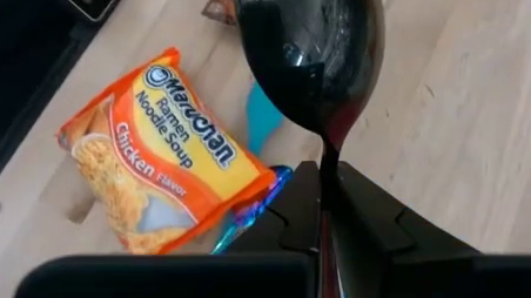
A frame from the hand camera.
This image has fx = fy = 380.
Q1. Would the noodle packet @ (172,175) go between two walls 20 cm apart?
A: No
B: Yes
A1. B

